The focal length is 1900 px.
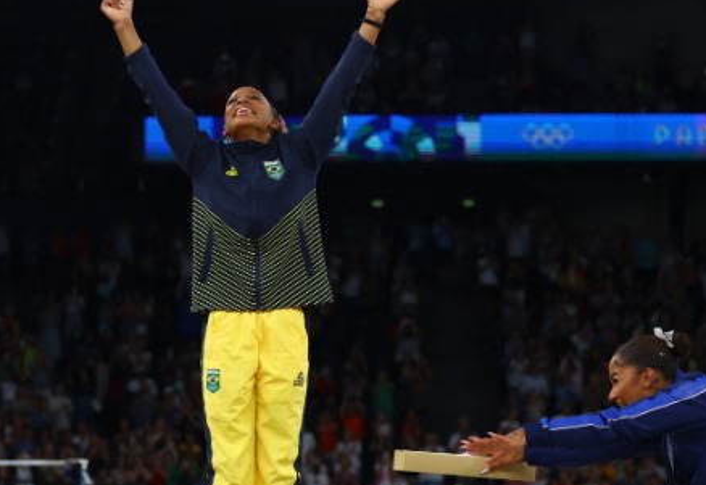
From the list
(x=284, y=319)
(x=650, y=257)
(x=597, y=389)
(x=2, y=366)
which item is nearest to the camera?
(x=284, y=319)

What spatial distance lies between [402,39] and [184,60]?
3.63m

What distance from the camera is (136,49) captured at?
8.41 meters

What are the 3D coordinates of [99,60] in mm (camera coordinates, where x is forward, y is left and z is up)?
(32100, 4307, 3092)

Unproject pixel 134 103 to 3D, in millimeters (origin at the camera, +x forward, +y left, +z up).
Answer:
(29352, 3387, 2151)

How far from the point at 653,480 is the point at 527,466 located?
1601 cm

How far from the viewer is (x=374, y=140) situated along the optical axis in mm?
27686

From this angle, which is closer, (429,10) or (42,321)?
(42,321)

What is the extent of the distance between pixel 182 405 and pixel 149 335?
9.01 feet

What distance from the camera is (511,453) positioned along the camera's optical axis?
7402 mm

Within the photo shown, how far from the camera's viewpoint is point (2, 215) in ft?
95.8

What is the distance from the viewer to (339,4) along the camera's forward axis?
33.9 meters

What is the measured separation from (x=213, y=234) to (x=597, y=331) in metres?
19.6

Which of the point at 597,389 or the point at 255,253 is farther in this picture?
the point at 597,389

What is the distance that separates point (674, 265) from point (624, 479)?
6257 millimetres

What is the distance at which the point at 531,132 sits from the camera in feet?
91.5

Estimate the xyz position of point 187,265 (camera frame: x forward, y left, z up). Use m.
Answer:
(28.71, 2.51, -0.34)

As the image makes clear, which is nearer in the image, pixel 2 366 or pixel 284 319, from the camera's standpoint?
pixel 284 319

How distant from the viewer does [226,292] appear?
26.3ft

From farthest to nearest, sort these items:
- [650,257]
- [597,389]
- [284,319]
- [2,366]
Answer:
[650,257] → [2,366] → [597,389] → [284,319]

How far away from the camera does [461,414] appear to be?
89.4 ft

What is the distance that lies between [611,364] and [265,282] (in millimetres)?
1559

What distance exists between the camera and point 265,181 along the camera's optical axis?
8.19m
